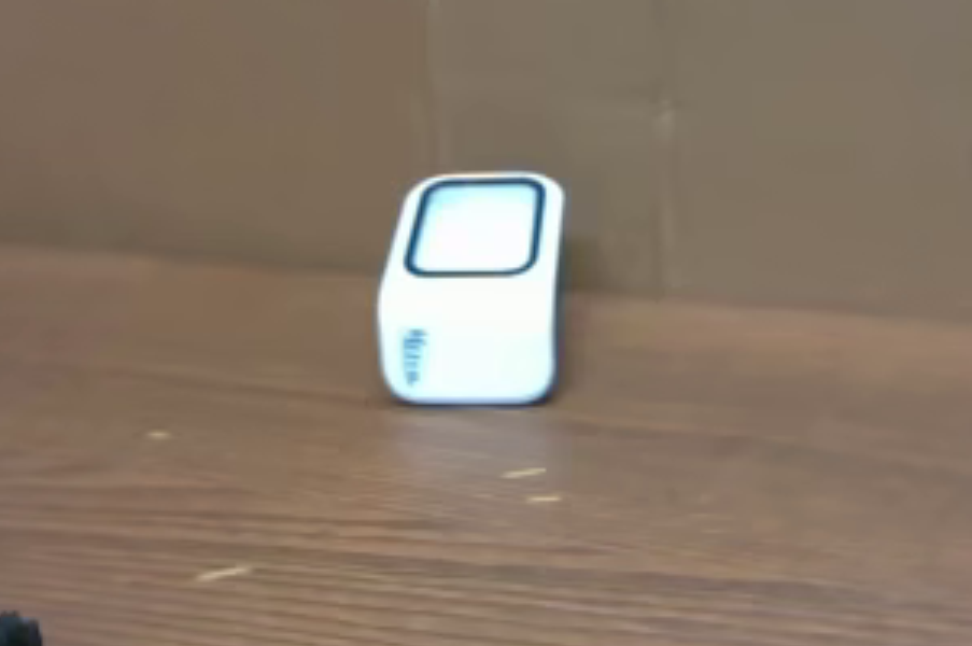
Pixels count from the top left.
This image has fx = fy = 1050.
<question>How far away from the viewer does the white cube-shaped scanner at (469, 282) sit?
Options: 108.3 cm | 53.6 cm</question>
<answer>53.6 cm</answer>
<question>I'd like to know the width of the white cube-shaped scanner at (469, 282).
Options: 9.1 cm | 19.9 cm</question>
<answer>9.1 cm</answer>
